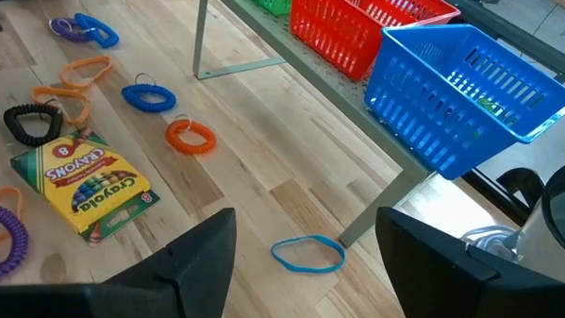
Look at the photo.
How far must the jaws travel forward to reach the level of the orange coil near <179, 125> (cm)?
25.8
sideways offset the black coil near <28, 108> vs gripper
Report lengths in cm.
left 27.8
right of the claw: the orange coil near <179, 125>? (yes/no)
No.
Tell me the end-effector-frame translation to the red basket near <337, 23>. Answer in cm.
right 3.5, up 7.8, forward 18.5
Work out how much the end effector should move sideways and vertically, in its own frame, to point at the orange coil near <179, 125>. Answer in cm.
left 13.4, down 2.7
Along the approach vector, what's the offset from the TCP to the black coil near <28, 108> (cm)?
21.8
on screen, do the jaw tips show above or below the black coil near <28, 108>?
Below.
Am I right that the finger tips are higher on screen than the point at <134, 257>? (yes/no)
Yes.
